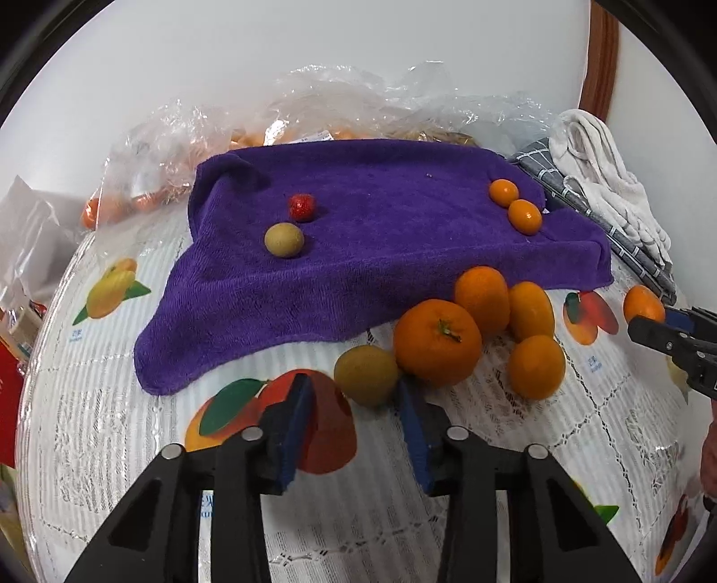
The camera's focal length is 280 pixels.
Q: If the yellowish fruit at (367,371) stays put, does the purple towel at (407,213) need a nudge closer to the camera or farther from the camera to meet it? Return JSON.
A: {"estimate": "closer"}
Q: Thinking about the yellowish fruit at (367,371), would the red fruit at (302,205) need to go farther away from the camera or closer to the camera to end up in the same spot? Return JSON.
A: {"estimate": "closer"}
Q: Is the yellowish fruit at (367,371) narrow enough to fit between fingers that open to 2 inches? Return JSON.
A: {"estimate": true}
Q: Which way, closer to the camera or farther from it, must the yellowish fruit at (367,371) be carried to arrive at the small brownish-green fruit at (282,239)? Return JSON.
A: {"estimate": "farther"}
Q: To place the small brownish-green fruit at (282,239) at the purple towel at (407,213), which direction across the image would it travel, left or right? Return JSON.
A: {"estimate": "right"}
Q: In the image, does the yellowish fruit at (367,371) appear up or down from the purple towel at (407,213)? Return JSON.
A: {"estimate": "down"}
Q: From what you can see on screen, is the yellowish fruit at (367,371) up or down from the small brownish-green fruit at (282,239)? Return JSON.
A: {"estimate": "down"}
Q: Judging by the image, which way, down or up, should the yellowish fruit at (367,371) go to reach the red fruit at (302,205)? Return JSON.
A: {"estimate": "up"}
